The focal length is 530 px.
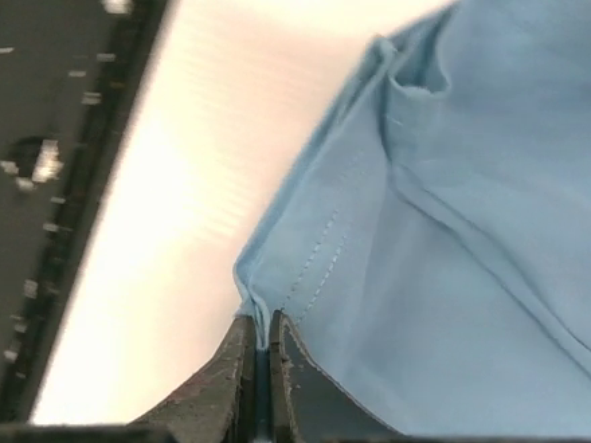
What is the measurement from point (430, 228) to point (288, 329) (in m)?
0.10

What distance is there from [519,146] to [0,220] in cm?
19.5

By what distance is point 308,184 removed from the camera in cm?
18.5

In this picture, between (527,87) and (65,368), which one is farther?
(527,87)

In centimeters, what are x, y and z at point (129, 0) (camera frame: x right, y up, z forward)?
(-6.0, 7.9, 19.2)

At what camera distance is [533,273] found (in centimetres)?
21.0

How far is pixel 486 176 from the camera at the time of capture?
0.21 m

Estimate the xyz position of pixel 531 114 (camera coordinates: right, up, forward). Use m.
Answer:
(0.092, 0.042, 0.211)

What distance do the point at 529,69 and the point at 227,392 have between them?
0.566 feet

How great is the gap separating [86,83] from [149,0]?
3.8 cm

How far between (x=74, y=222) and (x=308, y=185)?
0.08m

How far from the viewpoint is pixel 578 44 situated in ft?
0.65

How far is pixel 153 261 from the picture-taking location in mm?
189

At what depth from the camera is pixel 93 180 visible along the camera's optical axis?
0.608 ft

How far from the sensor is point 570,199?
21.6 centimetres

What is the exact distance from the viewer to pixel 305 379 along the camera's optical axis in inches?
3.79

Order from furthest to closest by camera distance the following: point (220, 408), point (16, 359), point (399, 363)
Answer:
point (399, 363) > point (16, 359) > point (220, 408)

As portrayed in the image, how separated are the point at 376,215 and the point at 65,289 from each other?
4.53 inches

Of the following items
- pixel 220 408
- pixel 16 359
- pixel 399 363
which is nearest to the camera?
pixel 220 408

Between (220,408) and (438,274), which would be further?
(438,274)

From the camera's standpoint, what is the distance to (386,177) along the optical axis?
199 millimetres

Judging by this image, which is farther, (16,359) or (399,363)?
(399,363)

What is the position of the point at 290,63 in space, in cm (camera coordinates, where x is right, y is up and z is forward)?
(-0.2, 6.0, 20.4)
